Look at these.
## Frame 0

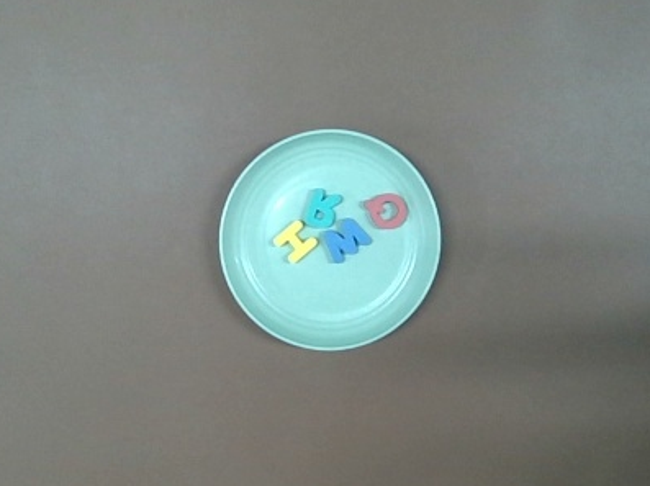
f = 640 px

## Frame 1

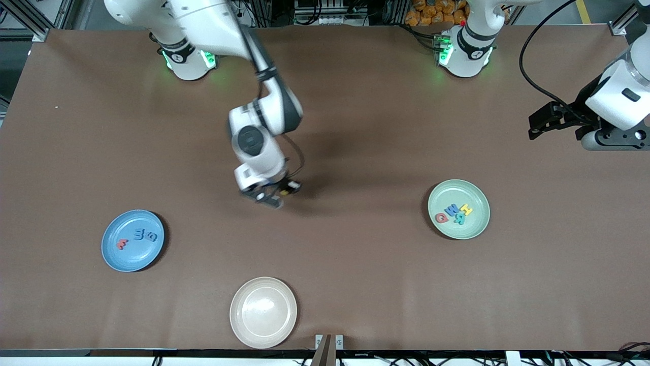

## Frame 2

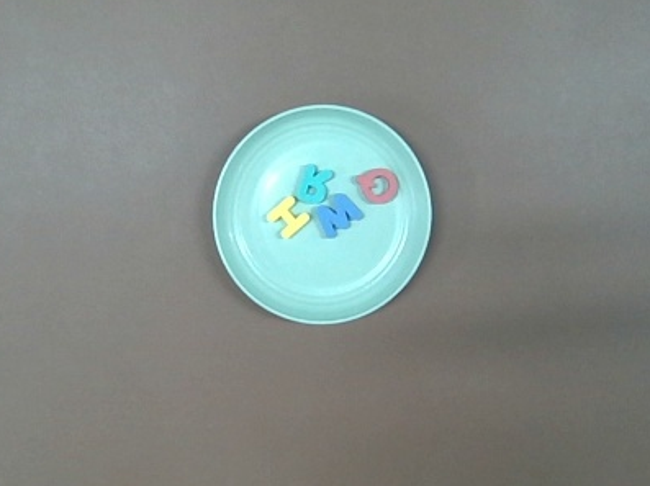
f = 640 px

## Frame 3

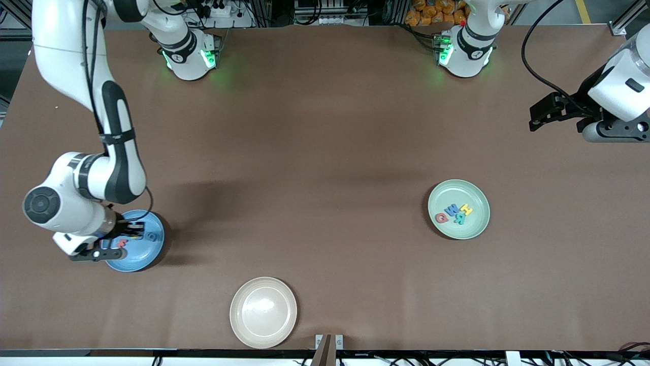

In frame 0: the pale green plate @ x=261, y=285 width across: 20 cm
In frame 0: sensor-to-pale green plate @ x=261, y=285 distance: 60 cm
